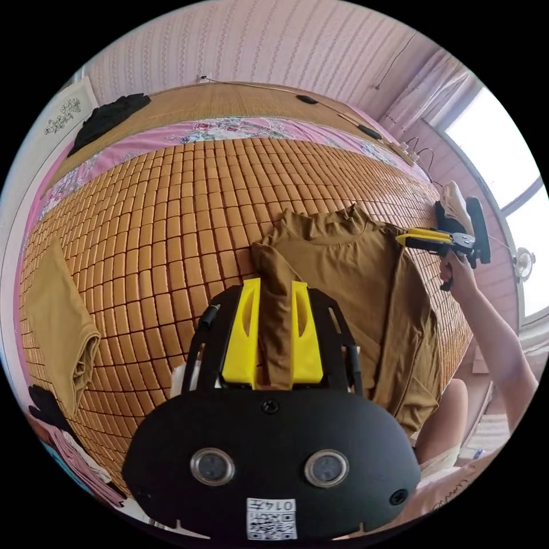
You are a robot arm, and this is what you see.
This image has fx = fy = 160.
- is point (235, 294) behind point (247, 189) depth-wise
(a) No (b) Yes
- a
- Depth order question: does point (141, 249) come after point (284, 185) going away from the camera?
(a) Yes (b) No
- b
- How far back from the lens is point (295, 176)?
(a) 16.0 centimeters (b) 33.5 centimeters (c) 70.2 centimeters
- b
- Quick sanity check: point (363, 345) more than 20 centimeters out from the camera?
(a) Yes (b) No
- a
